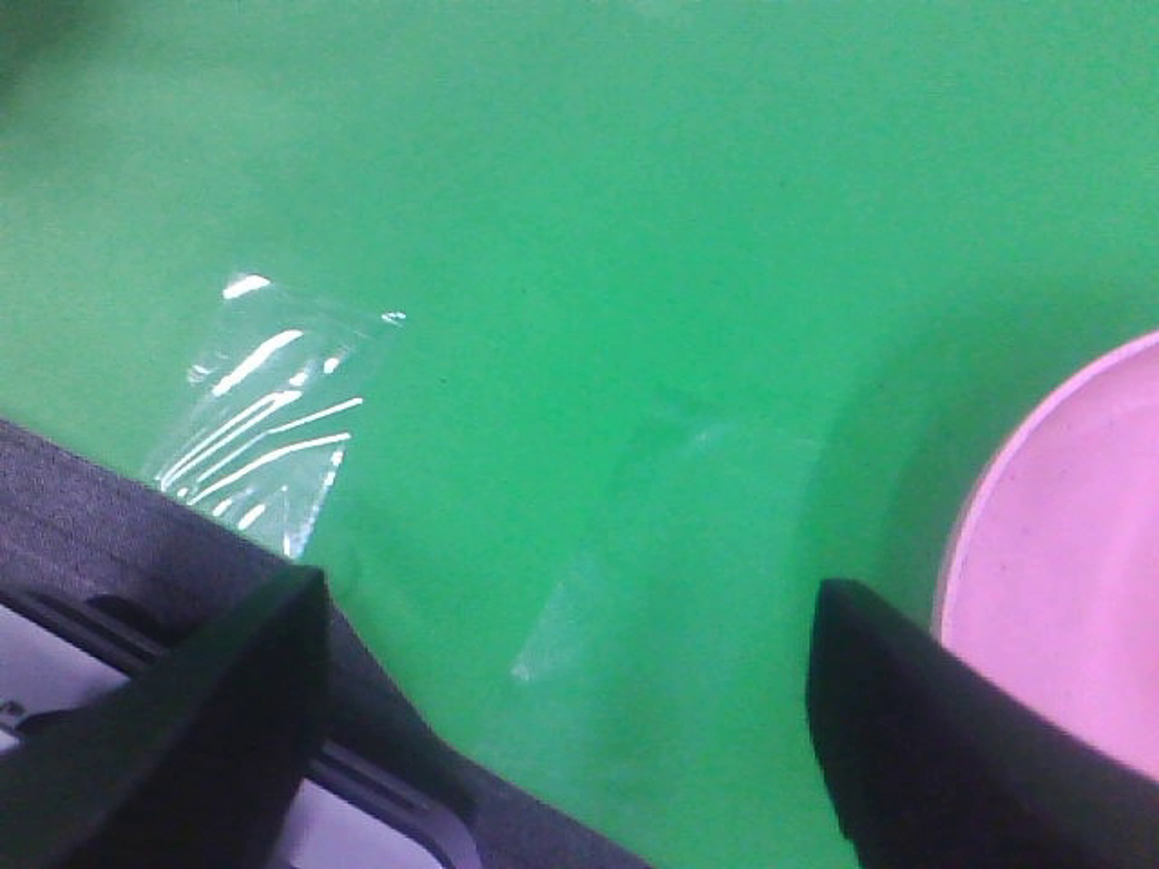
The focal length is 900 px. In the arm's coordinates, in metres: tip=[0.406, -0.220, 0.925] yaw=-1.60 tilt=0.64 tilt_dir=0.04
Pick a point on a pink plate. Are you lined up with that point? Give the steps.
Pink plate: at (1067, 563)
Going straight down, the gripper lands at: (592, 647)
Error right in the image ≈ 0.143 m
Error up in the image ≈ 0.025 m
Image right, in the arm's axes = (cos(yaw), sin(yaw)) = (cos(-1.60), sin(-1.60)) = (-0.029, -1.000)
Image up, in the arm's axes = (-sin(yaw), cos(yaw)) = (1.000, -0.029)
Move = error right × image right + error up × image up = 0.143 × (-0.029, -1.000) + 0.025 × (1.000, -0.029) = (0.021, -0.144) m
New position = tip + move = (0.406, -0.220) + (0.021, -0.144) = (0.427, -0.364) m
Distance to move = √(0.021² + (-0.144)²) = 0.146 m
Lined up (within 0.02 m)? 0.146 ≥ 0.02, so no
